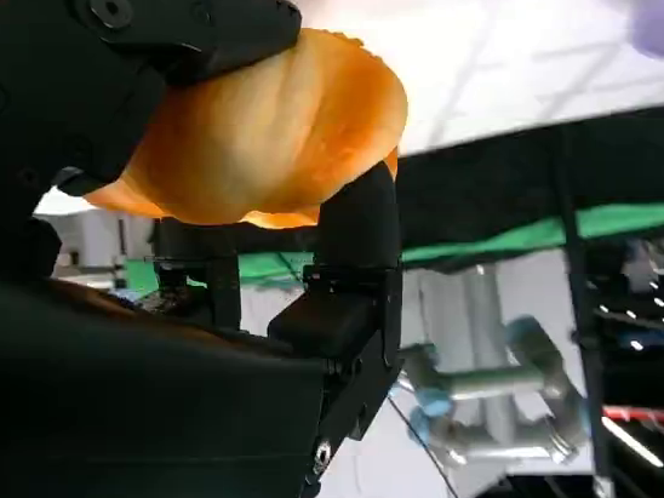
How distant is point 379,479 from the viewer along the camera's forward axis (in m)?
1.801

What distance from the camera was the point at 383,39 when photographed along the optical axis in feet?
0.751

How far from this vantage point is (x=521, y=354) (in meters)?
1.337

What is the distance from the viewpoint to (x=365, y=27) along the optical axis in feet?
0.700

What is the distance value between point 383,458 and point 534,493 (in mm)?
3132

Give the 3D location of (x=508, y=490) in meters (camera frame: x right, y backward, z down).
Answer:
(1.502, -4.065, 2.062)

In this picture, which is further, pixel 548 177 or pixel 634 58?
pixel 548 177

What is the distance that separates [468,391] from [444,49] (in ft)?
3.715

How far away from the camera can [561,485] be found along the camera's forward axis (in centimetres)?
426.9

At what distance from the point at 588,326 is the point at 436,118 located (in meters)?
0.515

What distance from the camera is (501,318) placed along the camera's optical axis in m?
1.591

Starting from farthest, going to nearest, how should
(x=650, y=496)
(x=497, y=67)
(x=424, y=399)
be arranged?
(x=650, y=496)
(x=424, y=399)
(x=497, y=67)

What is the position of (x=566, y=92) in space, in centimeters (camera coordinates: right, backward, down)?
(17.4, -35.5, -11.7)

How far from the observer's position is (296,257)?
789 mm

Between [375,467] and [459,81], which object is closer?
[459,81]

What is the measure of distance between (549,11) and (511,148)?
0.577 metres

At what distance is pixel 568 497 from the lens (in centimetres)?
422.8

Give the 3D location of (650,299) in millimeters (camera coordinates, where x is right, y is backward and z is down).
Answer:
(3021, -4550, 485)

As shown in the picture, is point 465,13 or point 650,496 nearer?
point 465,13

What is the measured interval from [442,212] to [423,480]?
1.344m

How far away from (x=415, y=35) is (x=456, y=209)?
0.592 m

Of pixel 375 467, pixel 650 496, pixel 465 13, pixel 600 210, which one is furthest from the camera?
pixel 650 496

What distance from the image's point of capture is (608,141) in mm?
710
